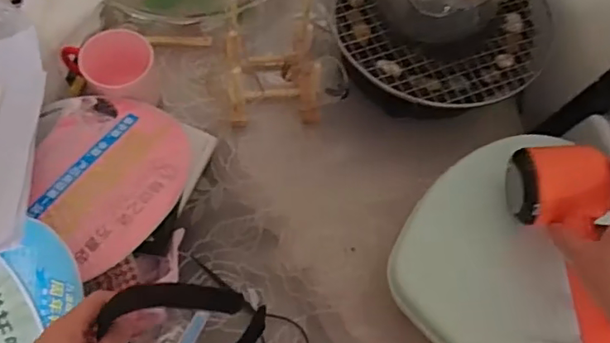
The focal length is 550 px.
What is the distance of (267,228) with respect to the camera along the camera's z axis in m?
0.642

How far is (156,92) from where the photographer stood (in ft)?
2.289

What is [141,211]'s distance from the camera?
21.09 inches

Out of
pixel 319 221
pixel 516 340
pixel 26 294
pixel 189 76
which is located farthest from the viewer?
pixel 189 76

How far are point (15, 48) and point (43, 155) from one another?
0.161 metres

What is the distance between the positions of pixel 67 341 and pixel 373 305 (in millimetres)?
341

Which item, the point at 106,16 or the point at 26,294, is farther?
the point at 106,16

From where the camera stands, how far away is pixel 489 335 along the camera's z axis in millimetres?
543

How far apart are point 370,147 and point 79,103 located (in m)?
0.357

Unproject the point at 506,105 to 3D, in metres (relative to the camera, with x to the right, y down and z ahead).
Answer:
(0.262, -0.086, 0.734)

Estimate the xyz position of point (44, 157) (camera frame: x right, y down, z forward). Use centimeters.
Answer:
(-26.7, -1.5, 54.2)

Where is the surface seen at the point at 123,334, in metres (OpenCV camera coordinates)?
(-0.138, 0.124, 0.408)

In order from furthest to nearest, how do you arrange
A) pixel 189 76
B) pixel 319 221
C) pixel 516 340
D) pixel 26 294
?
1. pixel 189 76
2. pixel 319 221
3. pixel 516 340
4. pixel 26 294

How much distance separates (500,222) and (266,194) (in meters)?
0.263

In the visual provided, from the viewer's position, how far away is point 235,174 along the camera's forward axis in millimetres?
670

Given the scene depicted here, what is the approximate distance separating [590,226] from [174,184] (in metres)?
0.400

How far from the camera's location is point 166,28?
0.755 meters

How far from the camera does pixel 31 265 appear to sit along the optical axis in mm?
469

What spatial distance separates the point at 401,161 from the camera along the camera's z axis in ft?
2.305

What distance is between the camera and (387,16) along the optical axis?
2.183 ft

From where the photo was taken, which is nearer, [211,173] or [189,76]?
[211,173]

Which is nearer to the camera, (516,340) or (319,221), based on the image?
(516,340)

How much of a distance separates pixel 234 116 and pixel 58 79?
0.704 feet
